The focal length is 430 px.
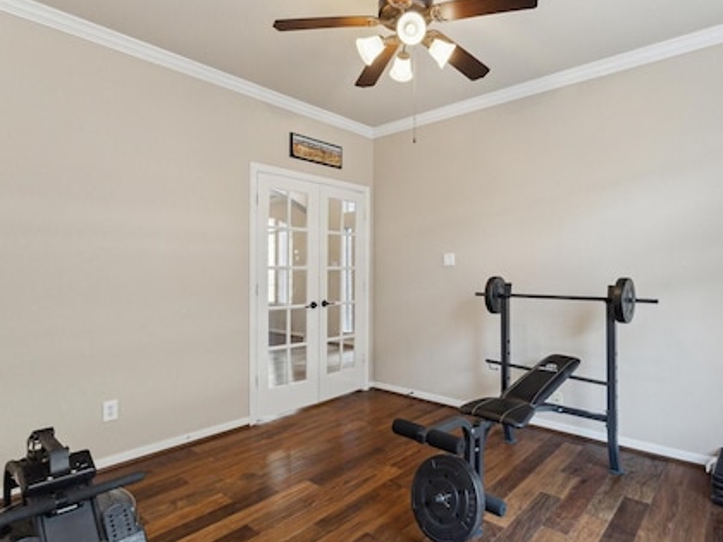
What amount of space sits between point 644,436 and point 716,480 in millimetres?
583

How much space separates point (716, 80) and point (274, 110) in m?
3.13

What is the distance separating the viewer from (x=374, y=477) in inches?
102

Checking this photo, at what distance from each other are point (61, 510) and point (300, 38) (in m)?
2.63

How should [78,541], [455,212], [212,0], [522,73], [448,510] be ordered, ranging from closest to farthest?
[78,541] < [448,510] < [212,0] < [522,73] < [455,212]

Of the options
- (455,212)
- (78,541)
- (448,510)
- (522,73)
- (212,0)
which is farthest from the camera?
(455,212)

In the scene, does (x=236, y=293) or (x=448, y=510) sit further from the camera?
(x=236, y=293)

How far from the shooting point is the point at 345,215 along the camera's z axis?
425cm

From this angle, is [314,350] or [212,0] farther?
[314,350]

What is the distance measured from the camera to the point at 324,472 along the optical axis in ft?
8.79

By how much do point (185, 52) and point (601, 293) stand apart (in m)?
3.32

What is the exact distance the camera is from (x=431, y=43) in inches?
84.3

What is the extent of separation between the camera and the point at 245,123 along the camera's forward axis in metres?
3.47

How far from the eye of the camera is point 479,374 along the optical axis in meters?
3.62

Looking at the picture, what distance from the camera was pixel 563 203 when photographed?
10.1ft

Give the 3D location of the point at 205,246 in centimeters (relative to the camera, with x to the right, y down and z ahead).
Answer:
(-112, -18, 328)

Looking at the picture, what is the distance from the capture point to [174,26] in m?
2.70

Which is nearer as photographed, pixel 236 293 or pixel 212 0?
pixel 212 0

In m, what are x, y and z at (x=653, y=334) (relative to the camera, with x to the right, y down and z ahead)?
(1.93, 0.42, 2.69)

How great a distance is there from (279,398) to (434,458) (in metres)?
2.04

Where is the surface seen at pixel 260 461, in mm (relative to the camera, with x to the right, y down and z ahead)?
(-624, 1220, 2859)

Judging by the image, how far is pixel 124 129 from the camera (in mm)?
2911

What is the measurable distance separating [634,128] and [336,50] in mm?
2075
